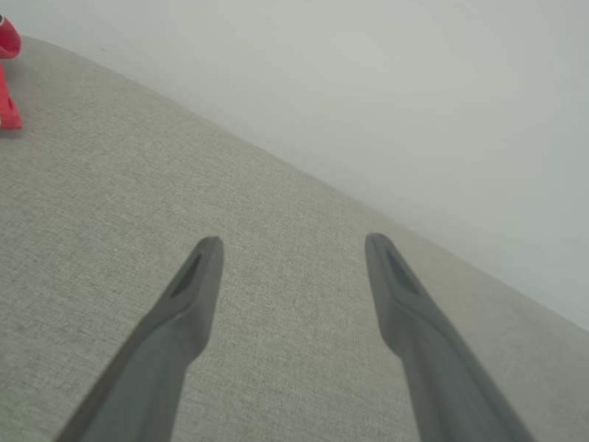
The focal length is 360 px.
What's the distance between the surface at (551, 145) and the surface at (559, 37)?
A. 104mm B. 65mm C. 168mm

C

Is the surface at (489, 229) nearer to the camera than the surface at (525, 298), or the other way round?
A. the surface at (525, 298) B. the surface at (489, 229)

A

What's the camera's distance to the surface at (559, 37)?
A. 488mm B. 250mm

A

depth from camera for the surface at (467, 65)
A. 256mm B. 530mm C. 123mm

B

Please tell me the depth of the surface at (270, 133) as seen from the camera.
A. 1038mm B. 644mm

B

If I drew a straight line from the surface at (489, 229) to the surface at (270, 133), how long would it be?
A. 454mm B. 216mm

A

How much distance lies between the surface at (378, 56) and the surface at (467, 65), point to point?
A. 136mm B. 238mm C. 728mm D. 416mm

A

How far off is the surface at (378, 56) from whoever took this picture?
A. 1569mm B. 926mm C. 546mm D. 2661mm

C

